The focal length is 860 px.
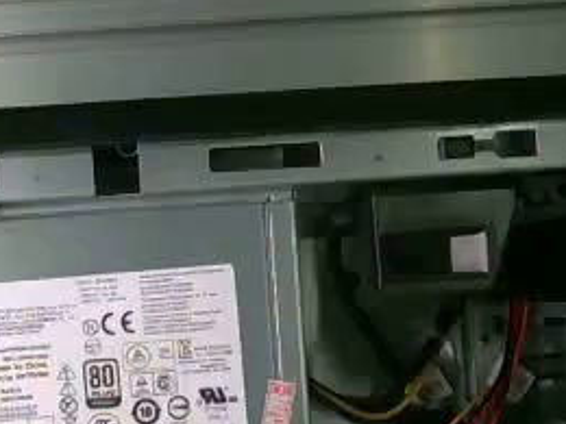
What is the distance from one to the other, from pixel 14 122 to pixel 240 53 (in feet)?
0.646

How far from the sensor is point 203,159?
0.208 meters

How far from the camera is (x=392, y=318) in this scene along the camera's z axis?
0.377 meters

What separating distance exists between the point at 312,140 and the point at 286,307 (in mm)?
42

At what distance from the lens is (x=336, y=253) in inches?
14.81

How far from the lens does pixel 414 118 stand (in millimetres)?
218

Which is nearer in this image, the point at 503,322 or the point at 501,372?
the point at 501,372

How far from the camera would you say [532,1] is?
41.2 centimetres

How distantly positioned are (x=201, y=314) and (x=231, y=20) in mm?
203

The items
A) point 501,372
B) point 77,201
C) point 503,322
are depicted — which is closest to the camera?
point 77,201

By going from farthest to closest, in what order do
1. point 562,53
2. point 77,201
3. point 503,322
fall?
point 562,53, point 503,322, point 77,201

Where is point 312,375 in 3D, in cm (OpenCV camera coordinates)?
(1.2, 6.9, 36.9)

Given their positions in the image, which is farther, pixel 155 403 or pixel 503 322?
pixel 503 322

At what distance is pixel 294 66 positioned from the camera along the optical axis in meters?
0.388

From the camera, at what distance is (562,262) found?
319 millimetres

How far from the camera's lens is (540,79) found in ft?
0.741

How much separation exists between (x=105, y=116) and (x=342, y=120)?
5.7 centimetres

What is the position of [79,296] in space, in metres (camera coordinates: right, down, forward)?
(-0.050, 0.021, 0.208)

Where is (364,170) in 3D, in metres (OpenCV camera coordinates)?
(0.019, -0.010, 0.216)

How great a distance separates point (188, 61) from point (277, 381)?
0.200 meters

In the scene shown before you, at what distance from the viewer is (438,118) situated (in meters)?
0.219

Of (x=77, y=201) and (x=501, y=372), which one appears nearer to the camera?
(x=77, y=201)
